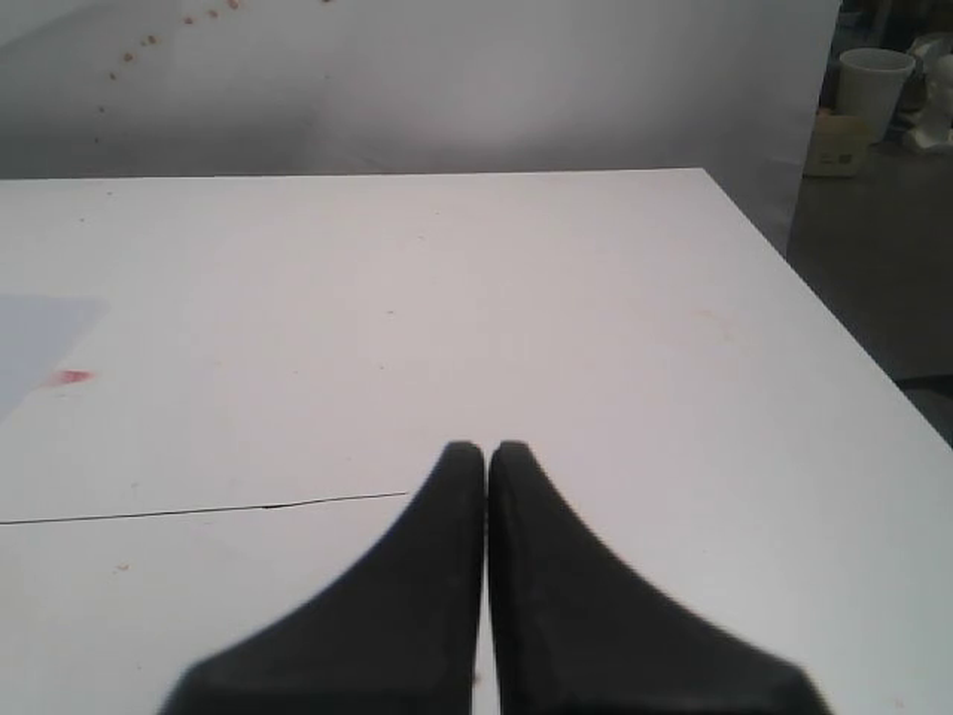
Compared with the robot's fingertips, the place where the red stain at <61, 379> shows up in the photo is higher.
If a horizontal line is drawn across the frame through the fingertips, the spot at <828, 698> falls below it.
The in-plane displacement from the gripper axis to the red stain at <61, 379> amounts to 9.1 inches left and 3.9 inches down.
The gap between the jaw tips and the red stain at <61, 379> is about 14.9 inches.
